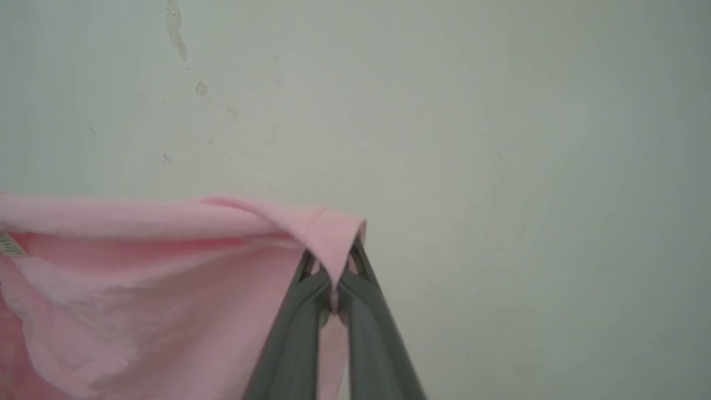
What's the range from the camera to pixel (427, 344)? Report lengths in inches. 14.1 in, roughly.
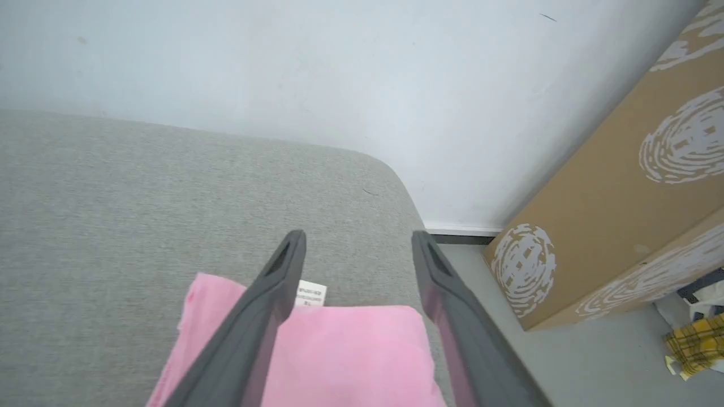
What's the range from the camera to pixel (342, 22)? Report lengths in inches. 15.8 in, roughly.
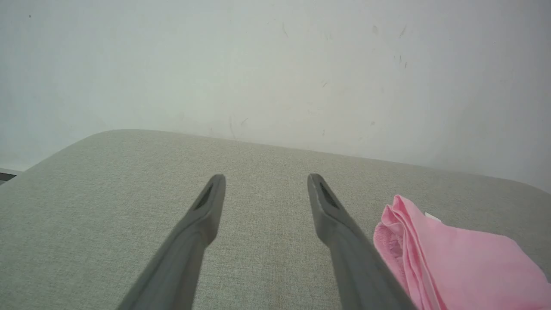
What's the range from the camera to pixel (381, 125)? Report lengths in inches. 23.0 in, roughly.
